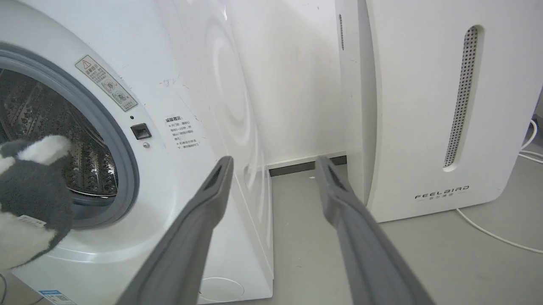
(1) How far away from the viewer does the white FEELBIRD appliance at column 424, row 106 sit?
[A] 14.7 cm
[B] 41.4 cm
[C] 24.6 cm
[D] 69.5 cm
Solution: B
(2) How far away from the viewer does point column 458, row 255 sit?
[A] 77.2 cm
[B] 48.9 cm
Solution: B
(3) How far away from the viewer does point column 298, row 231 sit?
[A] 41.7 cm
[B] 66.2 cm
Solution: B
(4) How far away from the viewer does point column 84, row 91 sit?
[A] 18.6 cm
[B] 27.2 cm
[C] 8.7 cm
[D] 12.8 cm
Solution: B
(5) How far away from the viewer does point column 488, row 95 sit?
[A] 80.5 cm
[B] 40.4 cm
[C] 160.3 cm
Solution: B
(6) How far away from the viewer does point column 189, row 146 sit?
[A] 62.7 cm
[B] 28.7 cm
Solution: B
